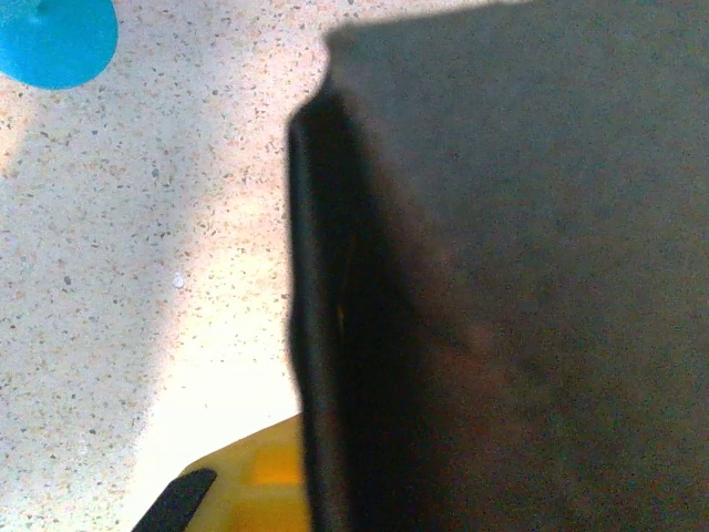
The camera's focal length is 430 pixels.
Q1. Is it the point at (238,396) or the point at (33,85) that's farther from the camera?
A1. The more distant is the point at (238,396).

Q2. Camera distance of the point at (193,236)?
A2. Somewhere near 0.284 m.

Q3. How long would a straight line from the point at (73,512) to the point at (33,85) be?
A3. Roughly 0.277 m.

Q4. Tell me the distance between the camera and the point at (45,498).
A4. The point at (45,498) sits about 0.286 m away.

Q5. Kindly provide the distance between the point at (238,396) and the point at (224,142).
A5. Estimated: 0.181 m.

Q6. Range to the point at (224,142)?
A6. 0.278 m, roughly.

